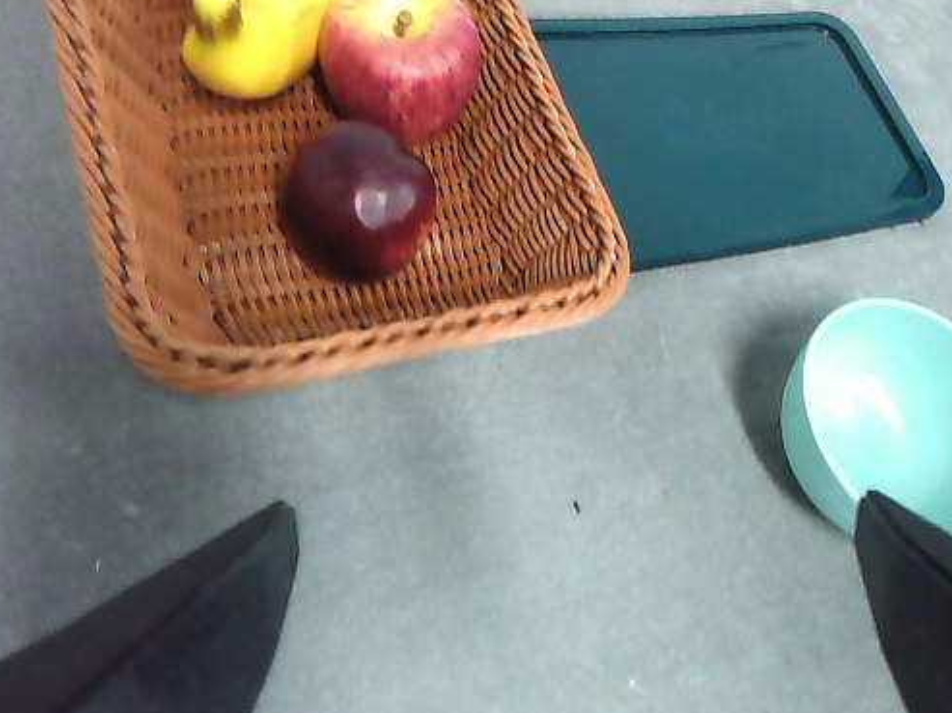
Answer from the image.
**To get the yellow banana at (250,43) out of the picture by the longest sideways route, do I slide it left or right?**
right

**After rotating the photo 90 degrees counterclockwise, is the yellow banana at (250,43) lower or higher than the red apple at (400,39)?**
lower

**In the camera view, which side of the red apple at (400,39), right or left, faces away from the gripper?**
left

